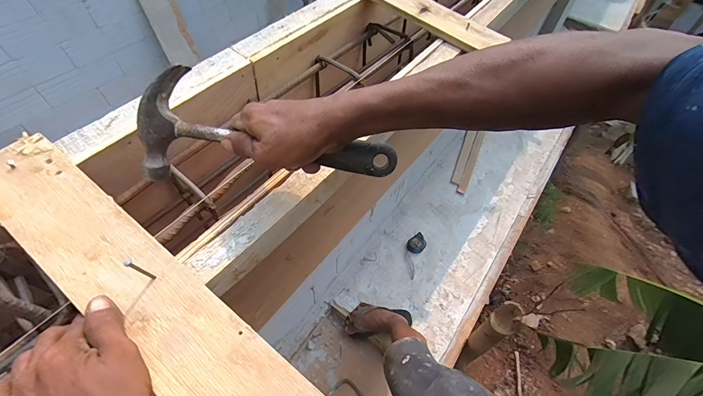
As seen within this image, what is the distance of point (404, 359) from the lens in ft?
2.323

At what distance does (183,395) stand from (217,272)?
4.11 inches

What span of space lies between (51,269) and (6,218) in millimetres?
77

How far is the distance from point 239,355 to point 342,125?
20.3cm

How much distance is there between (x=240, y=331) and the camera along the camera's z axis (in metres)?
0.276

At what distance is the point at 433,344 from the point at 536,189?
0.908 meters

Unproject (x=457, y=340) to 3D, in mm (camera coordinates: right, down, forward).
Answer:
(357, 481, 1117)

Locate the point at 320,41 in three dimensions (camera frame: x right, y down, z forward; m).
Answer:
(-0.055, -0.274, 0.581)

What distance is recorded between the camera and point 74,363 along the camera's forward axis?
0.220 meters

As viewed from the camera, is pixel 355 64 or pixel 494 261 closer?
pixel 355 64

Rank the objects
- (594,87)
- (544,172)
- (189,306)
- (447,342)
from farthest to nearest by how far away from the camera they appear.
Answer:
(544,172) > (447,342) > (189,306) > (594,87)

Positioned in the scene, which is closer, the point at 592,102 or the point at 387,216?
the point at 592,102

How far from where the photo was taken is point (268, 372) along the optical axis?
10.32 inches

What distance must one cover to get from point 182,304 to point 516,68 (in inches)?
12.74

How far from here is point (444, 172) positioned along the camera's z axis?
4.945 feet

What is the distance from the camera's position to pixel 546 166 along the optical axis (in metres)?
1.550

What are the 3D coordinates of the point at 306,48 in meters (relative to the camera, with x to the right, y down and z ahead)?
(-0.076, -0.253, 0.560)

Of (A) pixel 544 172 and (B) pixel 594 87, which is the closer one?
(B) pixel 594 87

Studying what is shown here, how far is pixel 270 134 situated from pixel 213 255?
0.448ft

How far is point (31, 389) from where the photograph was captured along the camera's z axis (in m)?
0.216

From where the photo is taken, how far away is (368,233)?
134.0cm

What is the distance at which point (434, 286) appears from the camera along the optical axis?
4.086 ft

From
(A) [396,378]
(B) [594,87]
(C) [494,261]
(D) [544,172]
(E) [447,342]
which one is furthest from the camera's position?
(D) [544,172]
